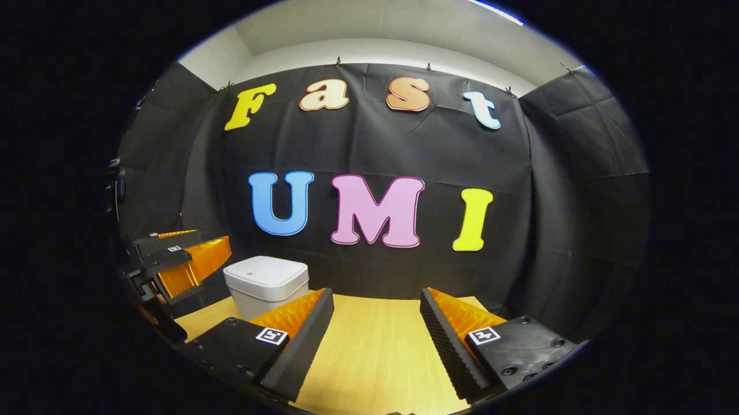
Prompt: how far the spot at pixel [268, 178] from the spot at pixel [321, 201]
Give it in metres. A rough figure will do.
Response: 0.27 m

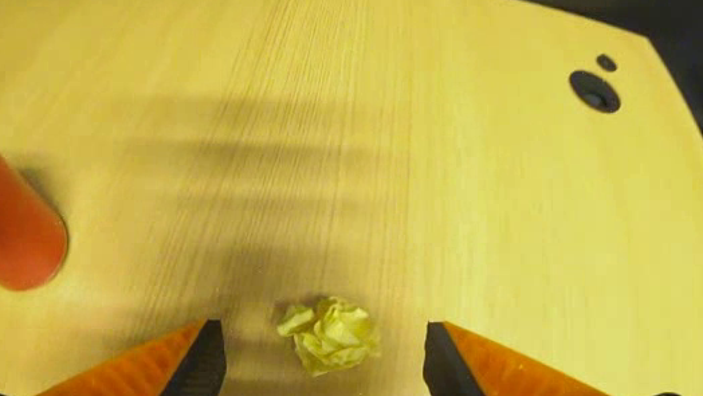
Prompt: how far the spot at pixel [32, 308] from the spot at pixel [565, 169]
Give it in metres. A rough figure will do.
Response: 0.37 m

